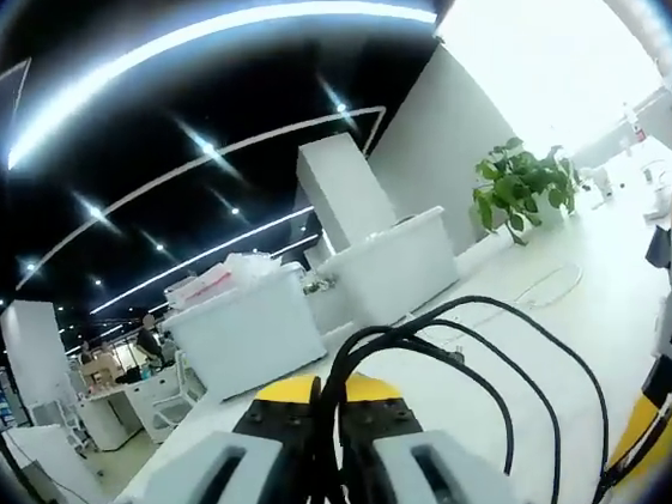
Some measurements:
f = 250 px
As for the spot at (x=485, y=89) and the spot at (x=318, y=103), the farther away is the spot at (x=318, y=103).
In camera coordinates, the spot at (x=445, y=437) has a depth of 0.05 metres.
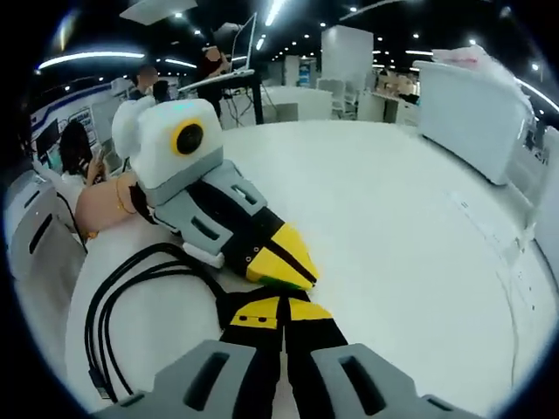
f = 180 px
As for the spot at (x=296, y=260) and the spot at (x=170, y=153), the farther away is the spot at (x=296, y=260).
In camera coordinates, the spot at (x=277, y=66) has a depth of 4.16 metres.
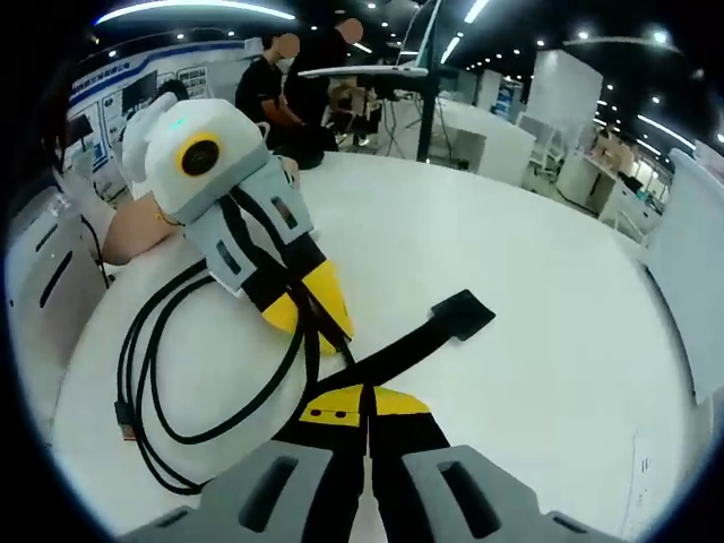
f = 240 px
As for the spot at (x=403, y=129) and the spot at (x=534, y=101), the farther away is the spot at (x=534, y=101).
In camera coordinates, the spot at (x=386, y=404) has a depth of 0.09 metres.
